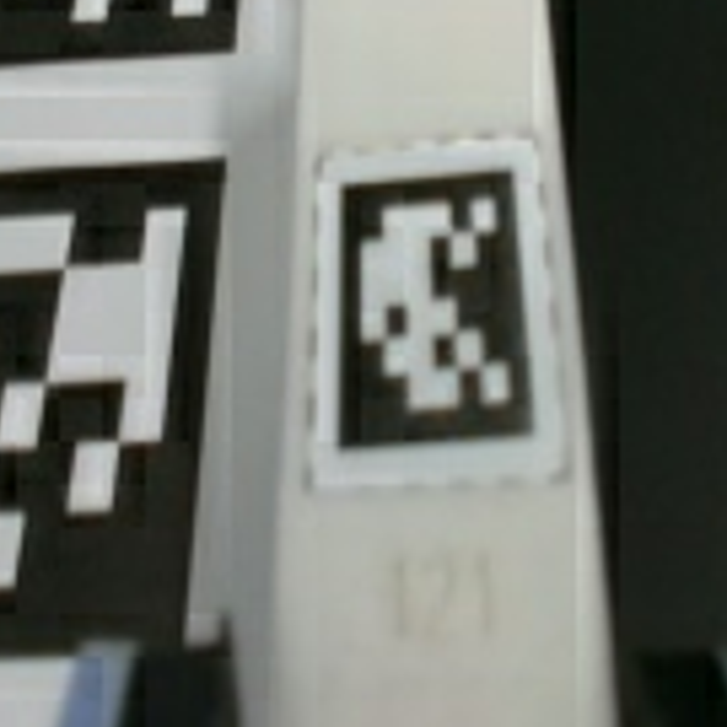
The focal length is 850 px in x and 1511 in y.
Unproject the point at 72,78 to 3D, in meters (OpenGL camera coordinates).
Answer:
(-0.051, 0.028, -0.149)

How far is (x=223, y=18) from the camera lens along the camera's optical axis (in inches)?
5.96

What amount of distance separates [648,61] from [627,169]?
15 mm

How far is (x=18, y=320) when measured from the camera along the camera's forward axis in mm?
132

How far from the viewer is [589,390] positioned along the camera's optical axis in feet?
0.396

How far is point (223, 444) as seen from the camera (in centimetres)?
12.2

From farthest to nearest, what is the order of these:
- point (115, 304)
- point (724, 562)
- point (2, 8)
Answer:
point (2, 8) > point (115, 304) > point (724, 562)

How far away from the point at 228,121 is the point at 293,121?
0.011 meters

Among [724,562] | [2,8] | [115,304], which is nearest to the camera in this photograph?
[724,562]

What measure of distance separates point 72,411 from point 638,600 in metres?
0.080

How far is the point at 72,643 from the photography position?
0.114m

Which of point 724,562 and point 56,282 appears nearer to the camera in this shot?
point 724,562

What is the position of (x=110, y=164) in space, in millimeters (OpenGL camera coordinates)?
(-42, 19, -141)

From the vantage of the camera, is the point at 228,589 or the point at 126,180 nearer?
the point at 228,589

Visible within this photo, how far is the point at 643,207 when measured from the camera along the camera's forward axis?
0.131 metres

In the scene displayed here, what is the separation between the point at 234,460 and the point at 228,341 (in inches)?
0.47

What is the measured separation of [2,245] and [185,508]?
44mm

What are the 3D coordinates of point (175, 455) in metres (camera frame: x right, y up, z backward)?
(-0.027, -0.007, -0.122)

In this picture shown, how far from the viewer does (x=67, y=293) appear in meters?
0.133

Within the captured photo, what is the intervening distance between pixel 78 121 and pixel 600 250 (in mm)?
88

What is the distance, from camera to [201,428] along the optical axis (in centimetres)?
12.3

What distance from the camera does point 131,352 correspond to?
0.128 meters
